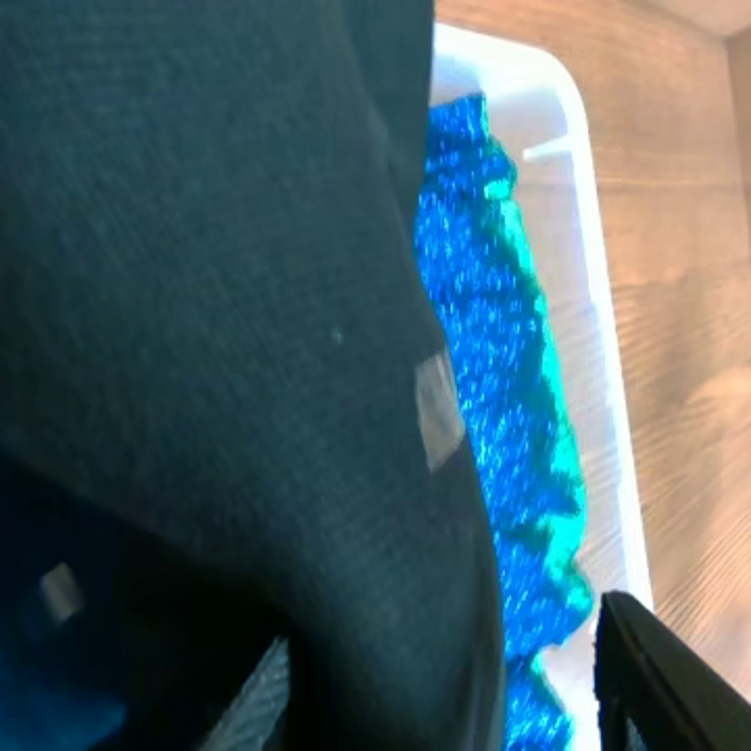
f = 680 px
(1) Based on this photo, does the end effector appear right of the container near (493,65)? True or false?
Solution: False.
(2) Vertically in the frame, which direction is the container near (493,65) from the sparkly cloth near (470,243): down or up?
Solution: Up.
